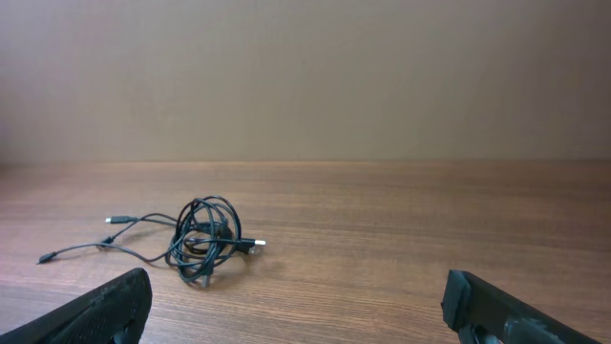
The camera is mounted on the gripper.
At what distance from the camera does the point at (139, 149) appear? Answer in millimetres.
733

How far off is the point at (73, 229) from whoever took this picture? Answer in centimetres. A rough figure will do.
49

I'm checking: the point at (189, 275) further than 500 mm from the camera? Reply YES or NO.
NO

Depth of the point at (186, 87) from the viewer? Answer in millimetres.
632

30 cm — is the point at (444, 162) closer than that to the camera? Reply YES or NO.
NO

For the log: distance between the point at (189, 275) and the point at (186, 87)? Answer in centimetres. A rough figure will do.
41

